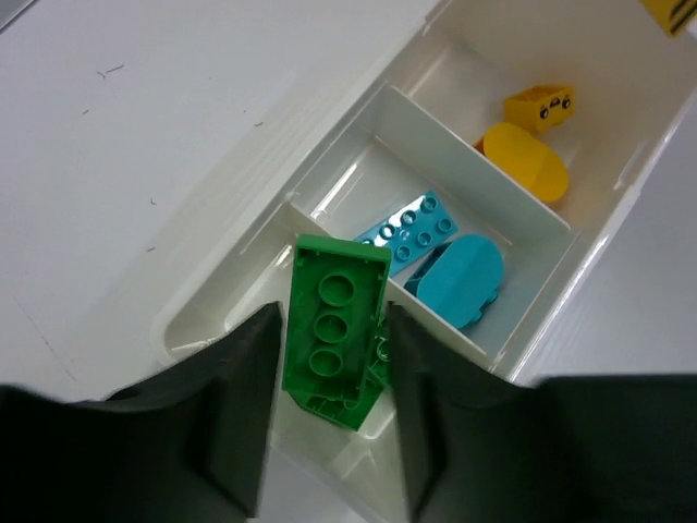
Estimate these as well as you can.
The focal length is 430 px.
- How far apart are the fingertips and the green lego at (340,275)?
- about 0.014 metres
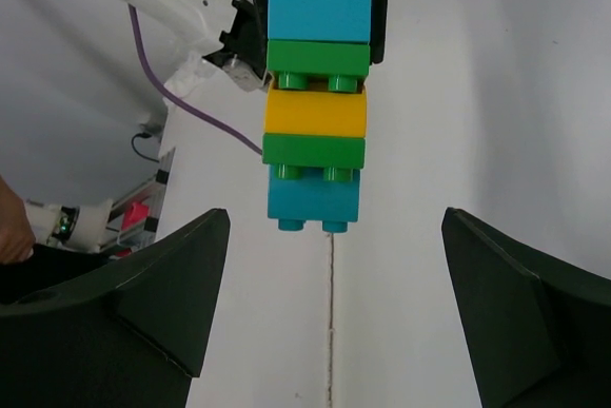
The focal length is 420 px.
- How far apart are the fingertips and the yellow brick at (315,112)?
- about 0.043 metres
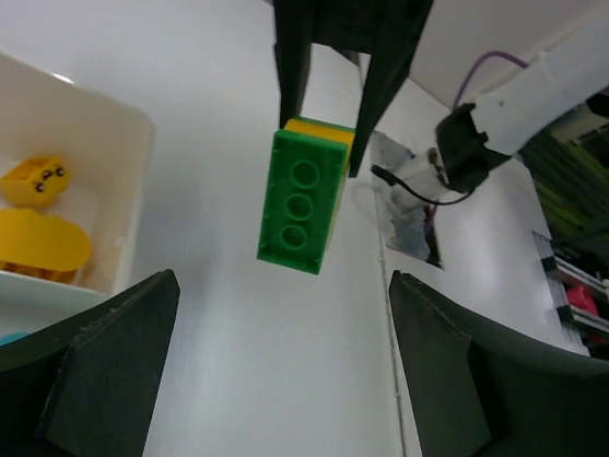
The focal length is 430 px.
- How far apart are the fingertips and the small yellow face brick at (38,179)?
- about 0.222 metres
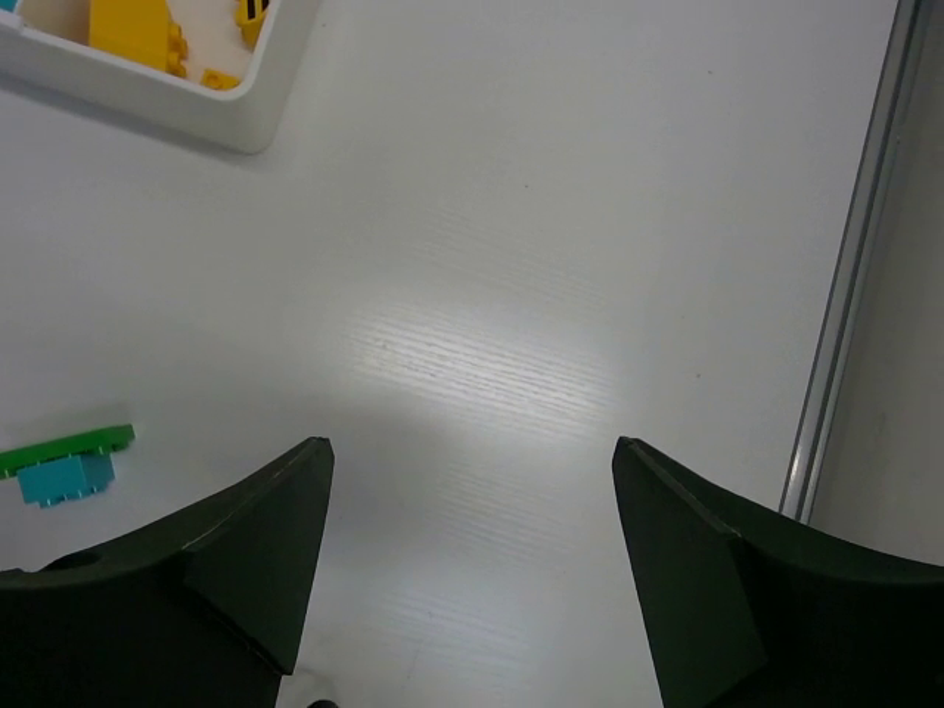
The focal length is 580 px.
- How far apart are the fingertips and the cyan lego at (61,480)?
- about 0.277 metres
